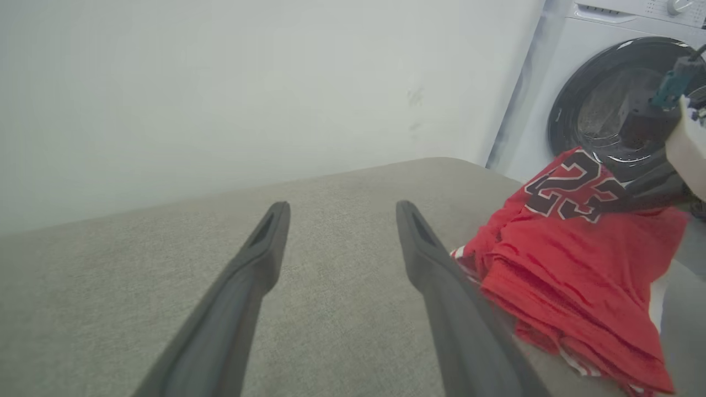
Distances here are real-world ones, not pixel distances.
A straight line from the spot at (571, 364) to the spot at (108, 241) would be 45.0 centimeters long.
The vector from the spot at (116, 52) to the spot at (134, 32) has a length of 4.1 centimeters.
The straight-line distance between the spot at (559, 16) and the spot at (156, 80) is 114.1 centimeters.
The camera sees the spot at (134, 32) at a depth of 39.7 centimeters.
The spot at (116, 52) sits 39.4 centimeters from the camera.
Seen from the camera, the spot at (559, 16) lies further off than the spot at (156, 80) by about 41.6 centimeters.
Of the spot at (108, 241) and the spot at (571, 364), the one sitting further away is the spot at (108, 241).
